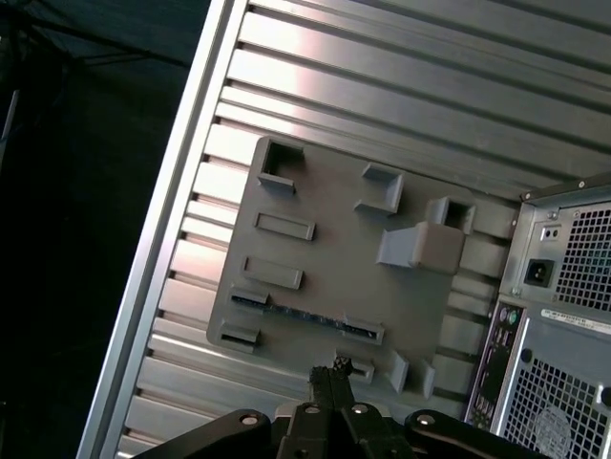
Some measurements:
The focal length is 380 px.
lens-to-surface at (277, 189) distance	36.7 centimetres
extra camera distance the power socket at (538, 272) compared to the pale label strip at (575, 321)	8.0 centimetres
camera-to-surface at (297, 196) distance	36.7 centimetres
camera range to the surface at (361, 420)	10.6 centimetres
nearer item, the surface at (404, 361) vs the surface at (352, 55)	the surface at (404, 361)
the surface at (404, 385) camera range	33.5 centimetres
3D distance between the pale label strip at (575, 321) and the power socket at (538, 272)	8.8 centimetres
